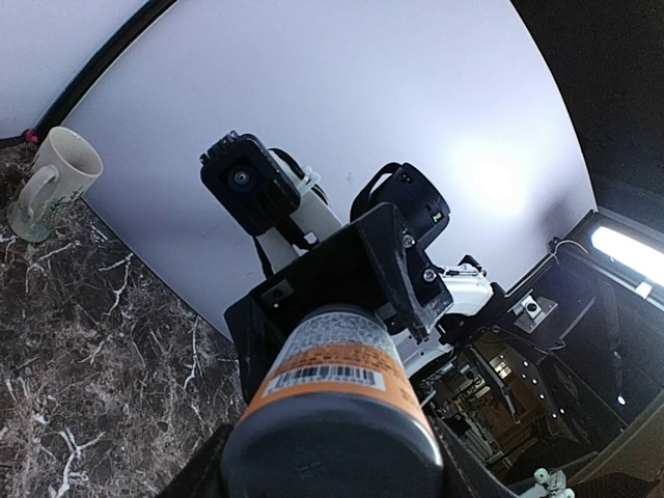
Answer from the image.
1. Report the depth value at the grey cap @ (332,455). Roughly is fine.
Around 6 centimetres.
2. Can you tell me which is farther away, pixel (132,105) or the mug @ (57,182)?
Pixel (132,105).
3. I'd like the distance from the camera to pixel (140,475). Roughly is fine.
Around 30 centimetres.
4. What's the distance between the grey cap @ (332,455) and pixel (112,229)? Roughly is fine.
Around 72 centimetres.
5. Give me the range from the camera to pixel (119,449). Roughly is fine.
Around 30 centimetres.
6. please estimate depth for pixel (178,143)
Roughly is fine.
Around 61 centimetres.
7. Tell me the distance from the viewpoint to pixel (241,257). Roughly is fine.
Around 71 centimetres.
